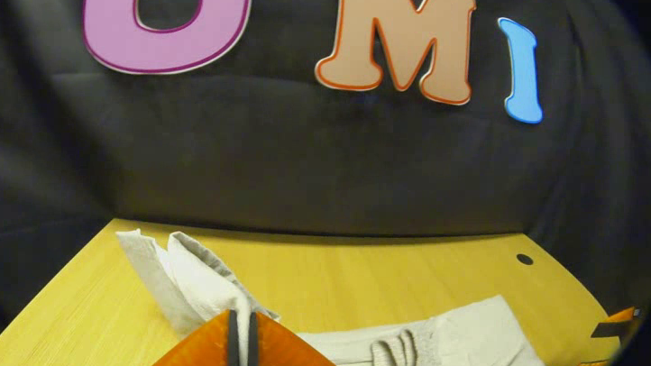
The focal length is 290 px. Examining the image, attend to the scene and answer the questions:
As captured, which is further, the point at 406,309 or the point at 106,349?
the point at 406,309

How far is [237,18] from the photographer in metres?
0.33

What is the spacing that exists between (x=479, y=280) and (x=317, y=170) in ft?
1.43

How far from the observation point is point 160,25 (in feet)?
1.01

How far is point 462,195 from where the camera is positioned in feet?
2.02

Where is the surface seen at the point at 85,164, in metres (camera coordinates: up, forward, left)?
(0.044, 0.402, 0.443)

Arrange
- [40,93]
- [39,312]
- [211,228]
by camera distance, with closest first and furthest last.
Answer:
1. [39,312]
2. [40,93]
3. [211,228]

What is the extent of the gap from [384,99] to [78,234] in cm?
68.8

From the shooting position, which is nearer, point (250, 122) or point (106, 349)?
point (106, 349)

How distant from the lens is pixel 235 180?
1.622ft

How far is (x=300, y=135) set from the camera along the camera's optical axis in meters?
0.47

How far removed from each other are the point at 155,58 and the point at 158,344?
46.6 centimetres

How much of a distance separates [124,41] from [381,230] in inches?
24.86

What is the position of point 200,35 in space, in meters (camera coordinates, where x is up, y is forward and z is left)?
(0.243, 0.333, 0.162)

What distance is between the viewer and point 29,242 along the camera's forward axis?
1.272 ft

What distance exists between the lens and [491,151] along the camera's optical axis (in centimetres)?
55.4

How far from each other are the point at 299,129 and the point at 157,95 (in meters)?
0.24

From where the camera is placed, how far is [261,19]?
0.34m

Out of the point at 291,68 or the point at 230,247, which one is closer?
the point at 291,68

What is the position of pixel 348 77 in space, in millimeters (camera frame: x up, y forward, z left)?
(183, 420, -43)

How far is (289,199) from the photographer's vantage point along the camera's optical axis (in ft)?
1.76

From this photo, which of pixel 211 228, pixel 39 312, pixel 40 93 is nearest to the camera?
pixel 39 312

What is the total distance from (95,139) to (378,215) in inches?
22.72
